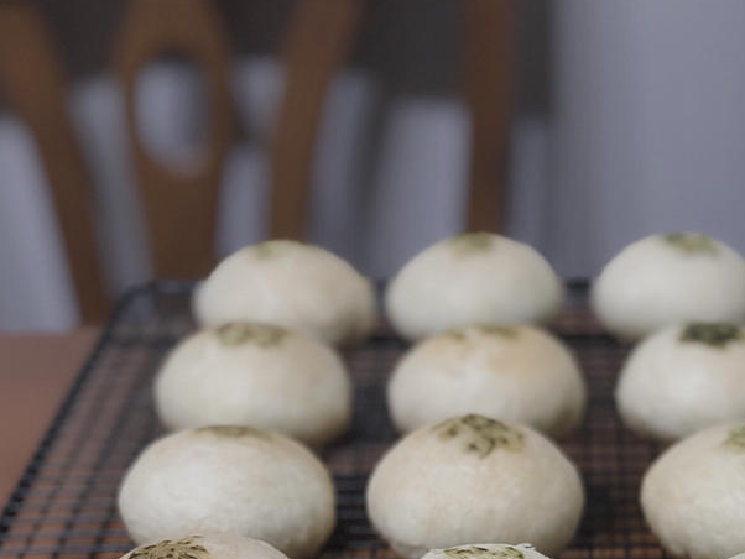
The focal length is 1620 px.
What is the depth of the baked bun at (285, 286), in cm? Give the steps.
Edge pixels: (198, 284), (378, 311)
Real size ≈ 6.3 cm
Size in pixels = √((378 − 198)² + (311 − 284)²) = 182 px
Distance from the camera = focal length × real size ÷ size in pixels = 1620 × 6.3 ÷ 182 = 56.1 cm
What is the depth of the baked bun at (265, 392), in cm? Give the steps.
Edge pixels: (156, 373), (353, 396)
Real size ≈ 6.2 cm
Size in pixels = √((353 − 156)² + (396 − 373)²) = 198 px
Distance from the camera = focal length × real size ÷ size in pixels = 1620 × 6.2 ÷ 198 = 50.7 cm
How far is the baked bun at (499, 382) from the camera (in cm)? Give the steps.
Edge pixels: (388, 379), (585, 384)
Real size ≈ 6.1 cm
Size in pixels = √((585 − 388)² + (384 − 379)²) = 197 px
Distance from the camera = focal length × real size ÷ size in pixels = 1620 × 6.1 ÷ 197 = 50.2 cm
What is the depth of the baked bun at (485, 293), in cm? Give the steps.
Edge pixels: (384, 308), (562, 284)
Real size ≈ 6.2 cm
Size in pixels = √((562 − 384)² + (308 − 284)²) = 180 px
Distance from the camera = focal length × real size ÷ size in pixels = 1620 × 6.2 ÷ 180 = 55.8 cm
